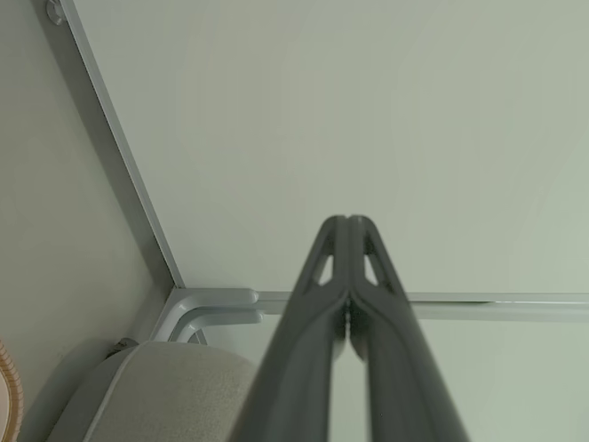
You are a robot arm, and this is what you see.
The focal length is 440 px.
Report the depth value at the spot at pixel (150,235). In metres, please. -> approx. 1.022 metres
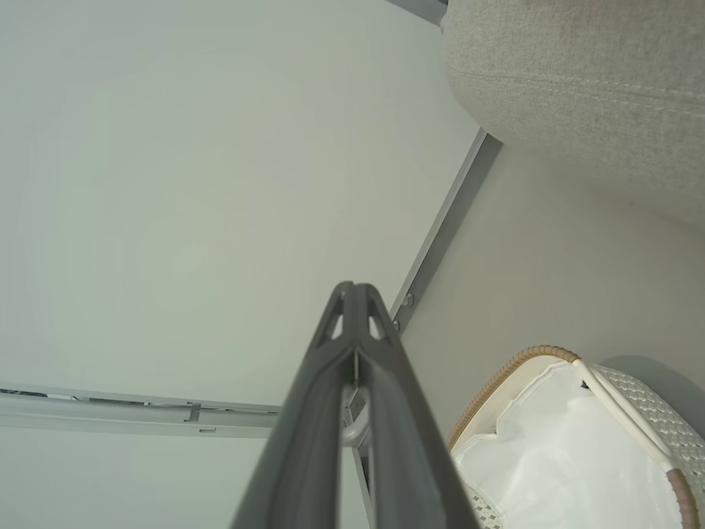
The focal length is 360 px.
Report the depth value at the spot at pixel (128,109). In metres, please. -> approx. 0.612 metres
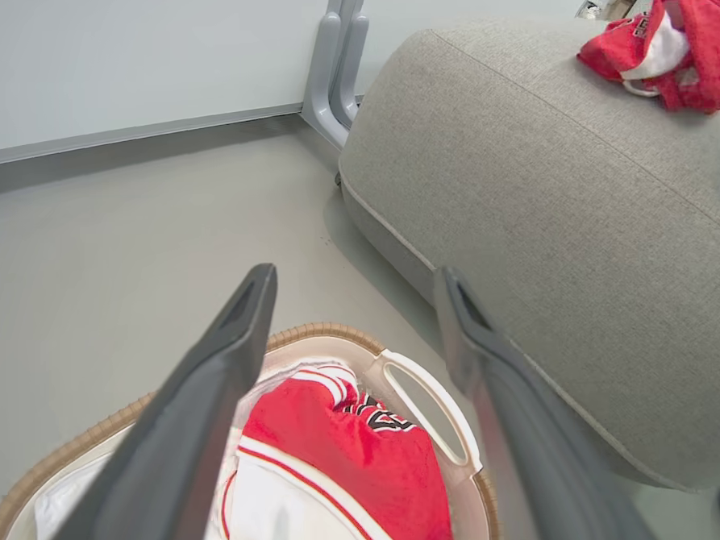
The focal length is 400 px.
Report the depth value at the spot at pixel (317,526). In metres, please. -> approx. 0.291 metres
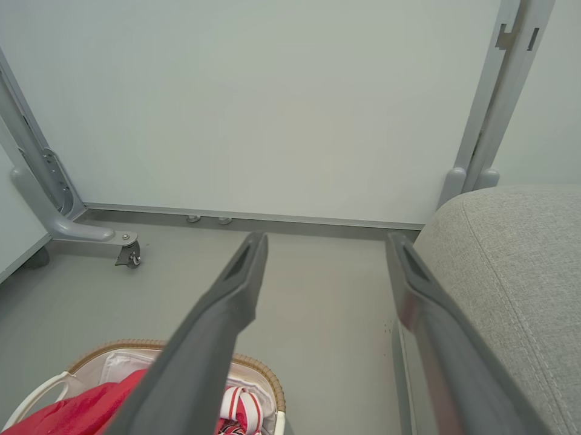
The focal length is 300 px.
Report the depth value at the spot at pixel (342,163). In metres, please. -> approx. 0.698 metres
